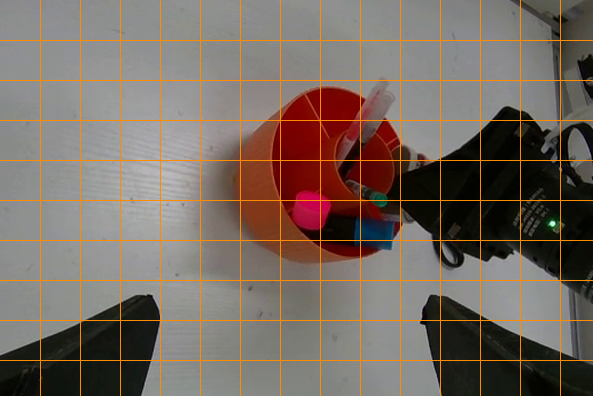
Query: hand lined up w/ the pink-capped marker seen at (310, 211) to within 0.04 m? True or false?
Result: false
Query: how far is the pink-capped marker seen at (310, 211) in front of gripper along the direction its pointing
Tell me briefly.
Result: 0.142 m or so.
